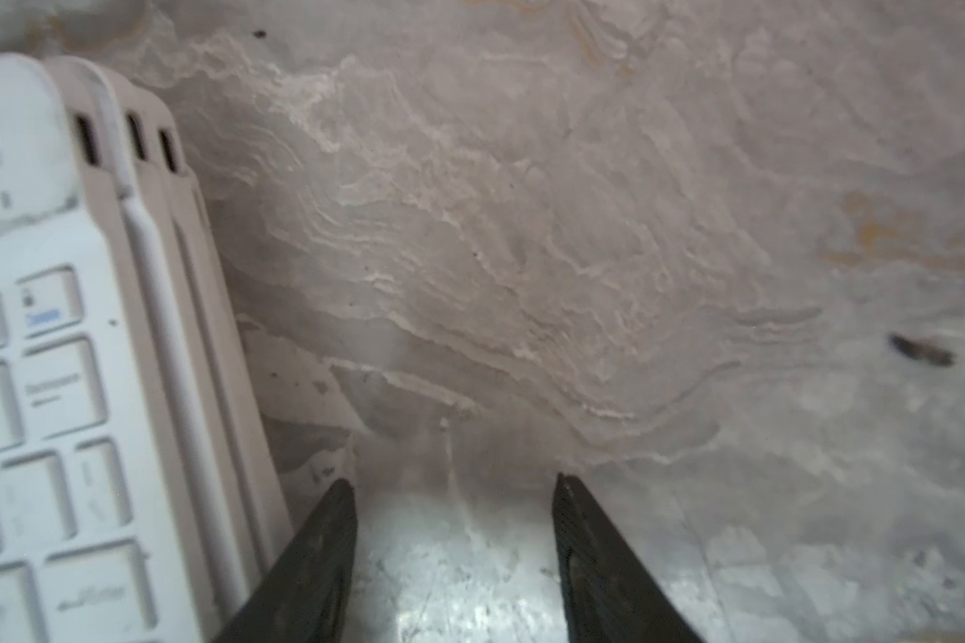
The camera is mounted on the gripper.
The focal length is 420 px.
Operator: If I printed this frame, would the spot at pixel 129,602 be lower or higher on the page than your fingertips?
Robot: lower
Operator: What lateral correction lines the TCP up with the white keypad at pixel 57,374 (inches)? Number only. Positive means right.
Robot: -3.0
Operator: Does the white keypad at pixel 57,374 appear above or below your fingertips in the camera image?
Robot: above
